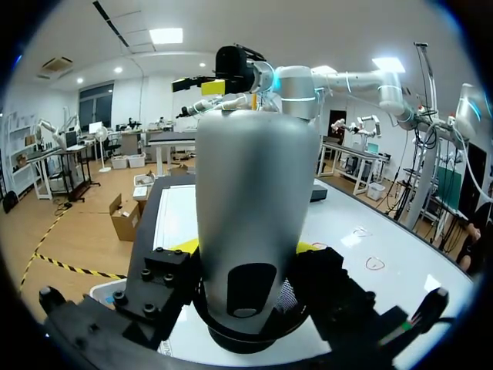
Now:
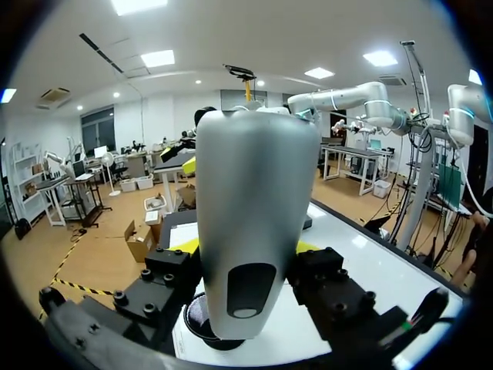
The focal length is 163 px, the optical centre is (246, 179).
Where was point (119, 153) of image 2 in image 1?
[113, 129]
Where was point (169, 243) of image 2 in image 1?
[158, 202]
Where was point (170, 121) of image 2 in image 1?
[169, 101]
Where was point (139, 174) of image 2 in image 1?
[132, 152]
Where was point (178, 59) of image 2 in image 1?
[186, 38]
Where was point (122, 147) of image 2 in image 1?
[118, 124]
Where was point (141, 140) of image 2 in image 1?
[137, 118]
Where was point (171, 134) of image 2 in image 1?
[168, 114]
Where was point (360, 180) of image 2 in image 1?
[354, 181]
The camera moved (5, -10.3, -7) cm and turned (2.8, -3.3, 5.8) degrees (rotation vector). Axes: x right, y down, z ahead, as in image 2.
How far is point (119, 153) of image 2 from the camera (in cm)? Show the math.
Match in image 1: (113, 129)
Lens distortion: too large to triangulate
Depth by eye: about 414.7 cm
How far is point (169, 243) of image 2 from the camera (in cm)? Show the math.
Match in image 1: (158, 202)
Lens distortion: too large to triangulate
Depth by eye: about 44.2 cm
